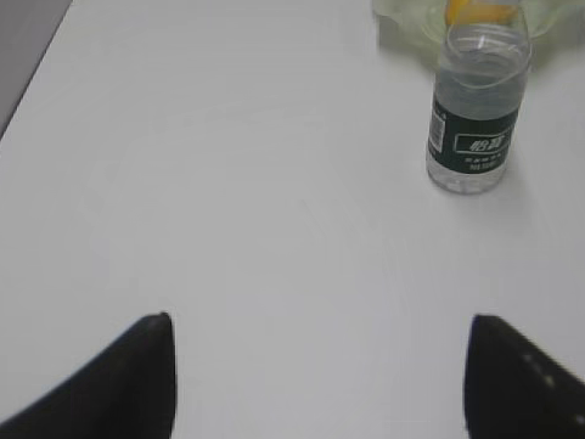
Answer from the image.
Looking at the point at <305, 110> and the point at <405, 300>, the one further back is the point at <305, 110>.
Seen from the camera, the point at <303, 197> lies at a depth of 0.45 metres.
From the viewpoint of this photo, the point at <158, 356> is 0.11 metres away.
